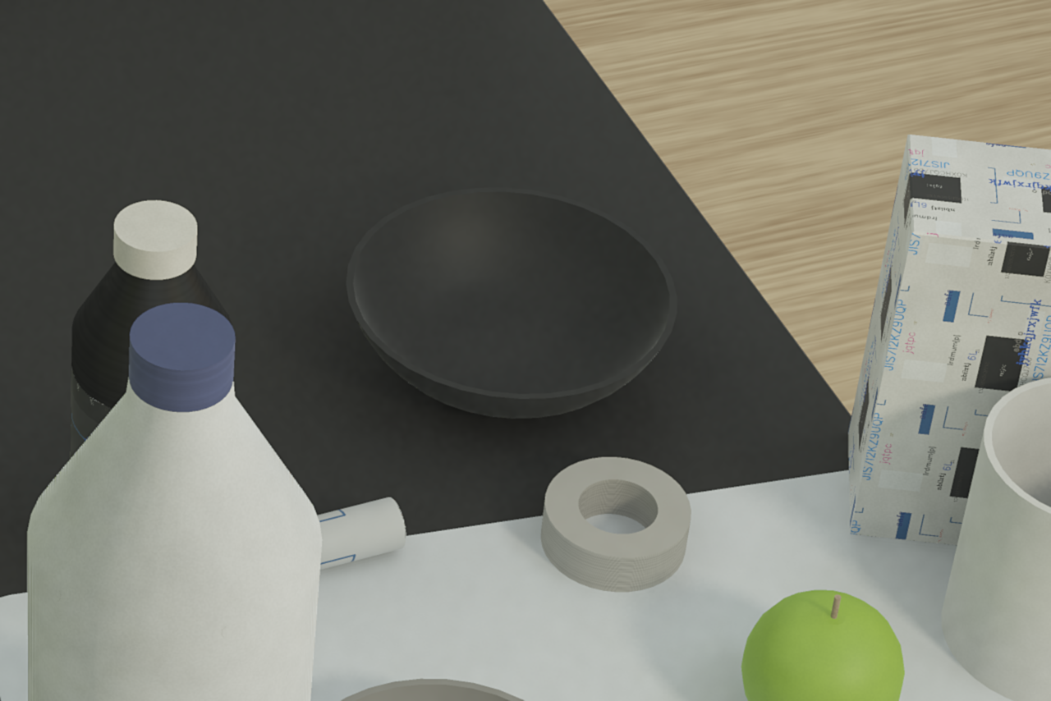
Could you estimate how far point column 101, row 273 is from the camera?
around 1.51m
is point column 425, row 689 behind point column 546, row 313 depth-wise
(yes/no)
no
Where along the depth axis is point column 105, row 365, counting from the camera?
around 1.29m
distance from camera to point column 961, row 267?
around 1.33m
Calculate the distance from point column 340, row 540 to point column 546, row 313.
around 0.18m
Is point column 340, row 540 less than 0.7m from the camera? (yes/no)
no
